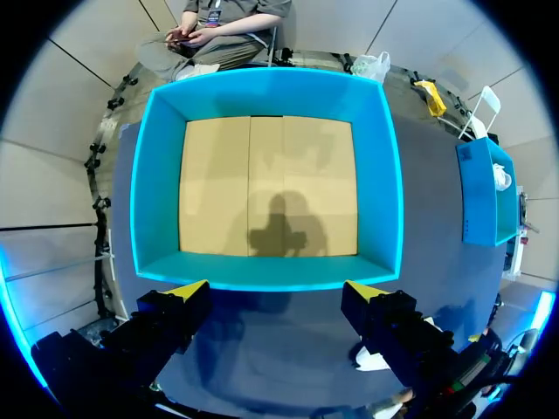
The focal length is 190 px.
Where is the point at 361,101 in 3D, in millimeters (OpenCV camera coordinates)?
(147, -198, 258)

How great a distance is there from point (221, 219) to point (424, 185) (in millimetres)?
477

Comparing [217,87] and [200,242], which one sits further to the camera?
[200,242]

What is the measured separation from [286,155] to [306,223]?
132 millimetres

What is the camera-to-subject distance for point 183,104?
0.874ft

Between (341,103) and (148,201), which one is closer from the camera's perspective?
(148,201)

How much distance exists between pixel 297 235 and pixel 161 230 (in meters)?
0.247

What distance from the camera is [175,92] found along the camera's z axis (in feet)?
0.743

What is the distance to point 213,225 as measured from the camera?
0.337 metres

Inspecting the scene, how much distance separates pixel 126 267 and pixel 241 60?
31.45 inches

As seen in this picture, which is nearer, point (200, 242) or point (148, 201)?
point (148, 201)

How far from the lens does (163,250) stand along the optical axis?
27.8 centimetres

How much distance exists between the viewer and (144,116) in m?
0.204

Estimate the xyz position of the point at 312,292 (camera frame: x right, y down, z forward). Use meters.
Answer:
(0.069, 0.159, 0.342)

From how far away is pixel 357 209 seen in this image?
1.115 feet

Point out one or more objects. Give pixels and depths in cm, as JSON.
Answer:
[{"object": "blue shoebox", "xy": [152, 192], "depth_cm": 24.8}]

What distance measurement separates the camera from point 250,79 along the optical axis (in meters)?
0.224

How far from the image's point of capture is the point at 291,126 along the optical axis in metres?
0.337
